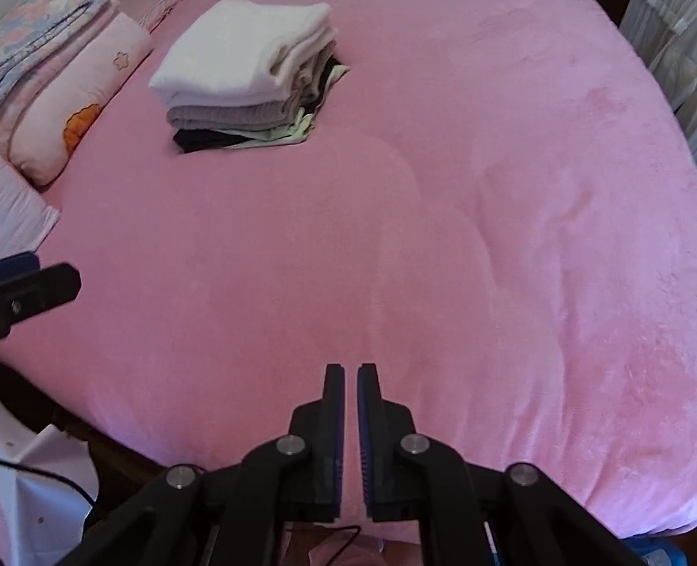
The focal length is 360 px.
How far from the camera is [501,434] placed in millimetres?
324

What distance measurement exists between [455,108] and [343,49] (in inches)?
12.33

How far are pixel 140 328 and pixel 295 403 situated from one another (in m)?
0.258

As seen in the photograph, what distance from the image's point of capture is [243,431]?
368 mm

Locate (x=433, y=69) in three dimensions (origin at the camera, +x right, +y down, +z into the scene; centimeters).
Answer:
(16.0, -39.9, 56.9)

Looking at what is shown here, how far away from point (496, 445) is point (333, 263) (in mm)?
280

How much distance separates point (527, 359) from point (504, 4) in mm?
920

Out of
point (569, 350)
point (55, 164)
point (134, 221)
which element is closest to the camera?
point (569, 350)

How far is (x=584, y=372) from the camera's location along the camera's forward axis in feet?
1.093

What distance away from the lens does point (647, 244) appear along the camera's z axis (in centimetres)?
36.8

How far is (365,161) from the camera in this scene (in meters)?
0.487

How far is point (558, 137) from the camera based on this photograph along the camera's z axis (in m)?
0.460

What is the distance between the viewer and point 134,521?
4.7cm

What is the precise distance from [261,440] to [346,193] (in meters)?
0.328

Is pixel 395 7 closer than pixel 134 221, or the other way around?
pixel 134 221

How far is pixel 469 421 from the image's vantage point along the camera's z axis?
1.097 ft

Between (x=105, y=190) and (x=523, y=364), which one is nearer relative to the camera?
(x=523, y=364)

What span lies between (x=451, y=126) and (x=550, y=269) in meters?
0.264

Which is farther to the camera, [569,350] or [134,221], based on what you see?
[134,221]

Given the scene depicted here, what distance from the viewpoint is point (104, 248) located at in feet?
1.713

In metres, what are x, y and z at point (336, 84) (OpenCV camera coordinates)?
(-0.022, -0.369, 0.590)

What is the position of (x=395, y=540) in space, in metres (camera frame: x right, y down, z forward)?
(0.052, 0.284, 0.316)

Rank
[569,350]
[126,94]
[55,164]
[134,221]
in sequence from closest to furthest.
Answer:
[569,350]
[134,221]
[55,164]
[126,94]
